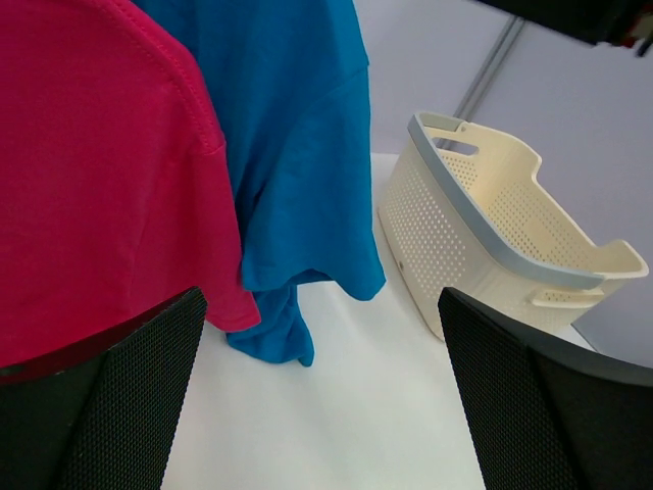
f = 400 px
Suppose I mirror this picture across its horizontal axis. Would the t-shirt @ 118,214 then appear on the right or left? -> Left
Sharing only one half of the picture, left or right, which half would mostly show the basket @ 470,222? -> Right
